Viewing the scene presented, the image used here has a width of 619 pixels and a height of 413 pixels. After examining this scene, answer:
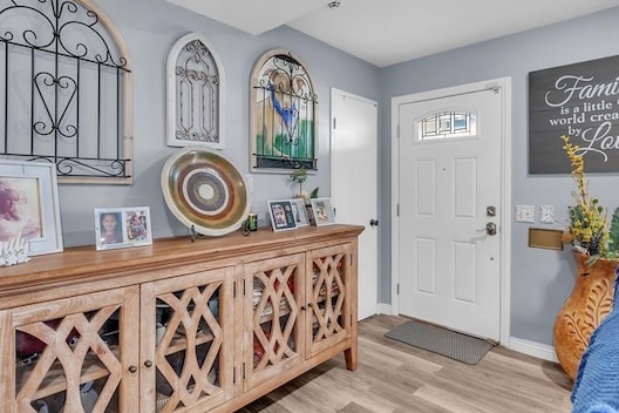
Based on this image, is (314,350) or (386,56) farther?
(386,56)

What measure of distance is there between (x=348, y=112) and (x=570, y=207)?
1794mm

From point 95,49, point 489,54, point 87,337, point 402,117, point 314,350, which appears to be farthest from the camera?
point 402,117

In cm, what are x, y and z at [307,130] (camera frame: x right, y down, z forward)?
(-1, -59, 277)

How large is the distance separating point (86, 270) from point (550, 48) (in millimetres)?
3074

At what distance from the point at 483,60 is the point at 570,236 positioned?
4.80 feet

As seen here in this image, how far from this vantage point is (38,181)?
145cm

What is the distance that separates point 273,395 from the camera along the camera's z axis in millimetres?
2170

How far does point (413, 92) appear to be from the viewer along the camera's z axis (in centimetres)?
321

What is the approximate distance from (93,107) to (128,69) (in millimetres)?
255

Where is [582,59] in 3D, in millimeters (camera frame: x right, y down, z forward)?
(1857, -1004, 2370)

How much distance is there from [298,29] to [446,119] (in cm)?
143

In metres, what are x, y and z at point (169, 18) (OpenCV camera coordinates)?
(-0.76, -1.03, 1.94)

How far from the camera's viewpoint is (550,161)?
252cm

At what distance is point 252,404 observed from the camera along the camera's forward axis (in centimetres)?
211

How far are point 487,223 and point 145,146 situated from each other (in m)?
2.49

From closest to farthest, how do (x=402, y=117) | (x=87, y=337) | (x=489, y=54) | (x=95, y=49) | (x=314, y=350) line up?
(x=87, y=337) → (x=95, y=49) → (x=314, y=350) → (x=489, y=54) → (x=402, y=117)

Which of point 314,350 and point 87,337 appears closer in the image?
point 87,337

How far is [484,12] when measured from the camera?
2.30m

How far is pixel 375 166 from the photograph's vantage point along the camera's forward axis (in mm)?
3414

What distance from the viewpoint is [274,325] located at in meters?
1.98

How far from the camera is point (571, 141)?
2.42m

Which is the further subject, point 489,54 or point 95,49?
point 489,54
